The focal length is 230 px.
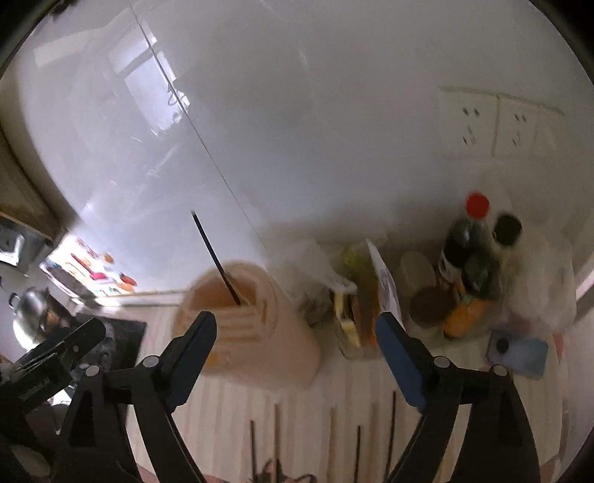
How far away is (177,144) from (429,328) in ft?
1.358

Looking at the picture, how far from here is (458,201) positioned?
11.30 inches

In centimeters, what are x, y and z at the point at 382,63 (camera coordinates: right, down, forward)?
(8.2, -19.7, 16.9)

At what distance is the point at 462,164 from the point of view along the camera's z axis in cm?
24.2

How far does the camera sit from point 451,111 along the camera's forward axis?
7.60 inches

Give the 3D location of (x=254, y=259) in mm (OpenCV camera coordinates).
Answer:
(-90, 11, 404)

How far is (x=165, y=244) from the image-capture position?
389mm

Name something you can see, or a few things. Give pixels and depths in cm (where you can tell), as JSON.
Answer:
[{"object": "holder crowd sauce bottles", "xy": [468, 242], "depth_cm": 24.9}, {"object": "steel pot", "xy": [30, 308]}, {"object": "pale round utensil holder", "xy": [253, 327], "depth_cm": 22.0}]

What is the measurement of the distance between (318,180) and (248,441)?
0.433m

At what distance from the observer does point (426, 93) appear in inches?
7.27

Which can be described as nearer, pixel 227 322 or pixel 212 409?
pixel 227 322

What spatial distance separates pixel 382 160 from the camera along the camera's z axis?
0.258 meters

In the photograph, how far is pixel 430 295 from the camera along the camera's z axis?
11.02 inches

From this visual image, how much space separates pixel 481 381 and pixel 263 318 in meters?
0.200

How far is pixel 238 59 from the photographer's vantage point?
0.172 meters

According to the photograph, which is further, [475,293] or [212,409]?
[212,409]

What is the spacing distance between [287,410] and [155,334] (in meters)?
0.387
